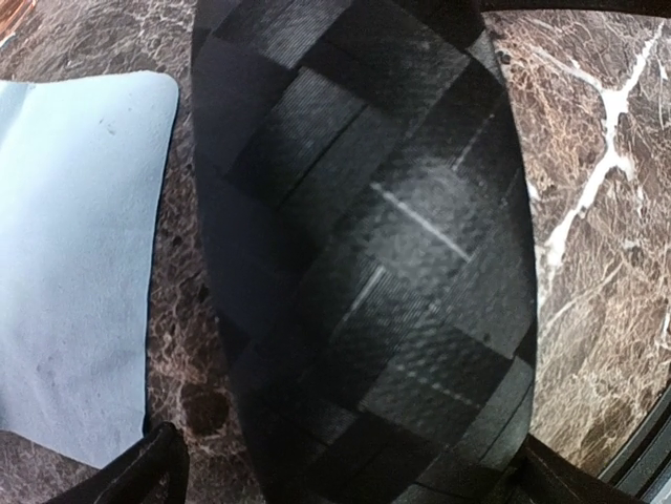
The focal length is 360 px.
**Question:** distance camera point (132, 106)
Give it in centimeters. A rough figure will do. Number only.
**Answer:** 10

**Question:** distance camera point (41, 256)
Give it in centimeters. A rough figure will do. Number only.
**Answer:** 10

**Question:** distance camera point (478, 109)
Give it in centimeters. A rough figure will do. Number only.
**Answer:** 5

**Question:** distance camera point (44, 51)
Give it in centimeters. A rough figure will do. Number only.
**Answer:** 10

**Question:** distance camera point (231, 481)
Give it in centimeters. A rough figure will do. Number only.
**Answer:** 10

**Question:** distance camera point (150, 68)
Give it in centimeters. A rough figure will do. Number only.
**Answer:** 10

